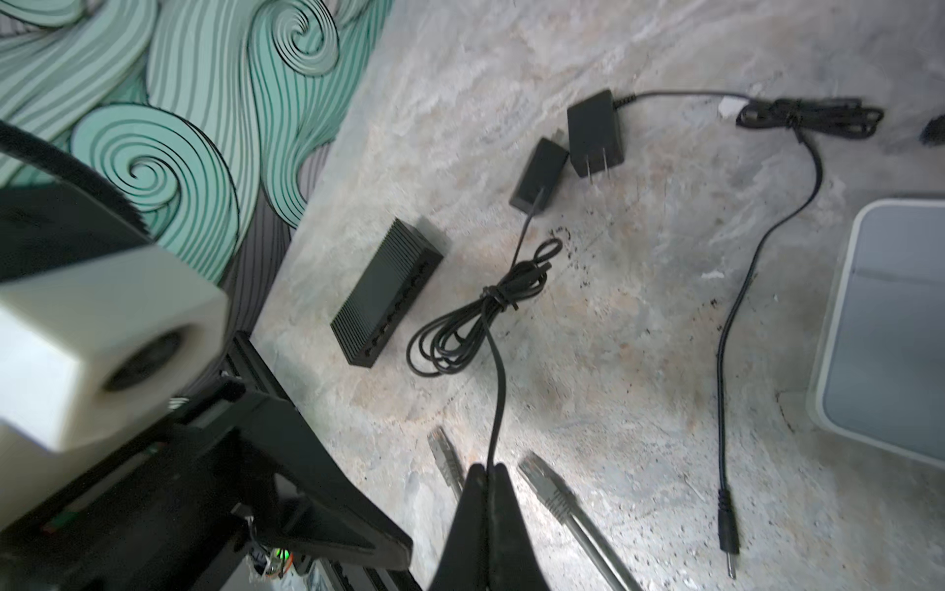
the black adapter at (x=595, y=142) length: 5.4cm
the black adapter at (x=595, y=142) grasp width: 3.7cm
